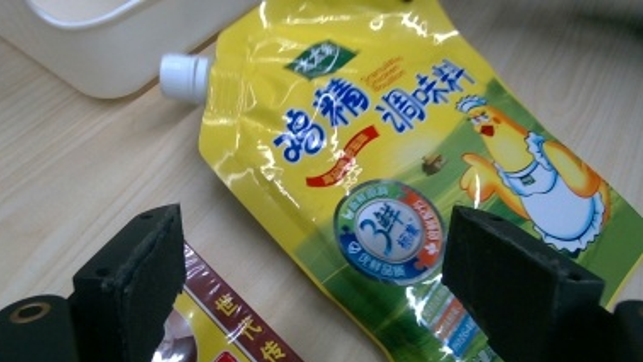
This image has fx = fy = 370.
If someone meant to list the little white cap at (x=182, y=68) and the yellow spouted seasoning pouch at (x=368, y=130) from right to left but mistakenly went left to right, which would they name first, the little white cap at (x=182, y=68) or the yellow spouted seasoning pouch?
the little white cap
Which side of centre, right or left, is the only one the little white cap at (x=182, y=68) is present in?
left
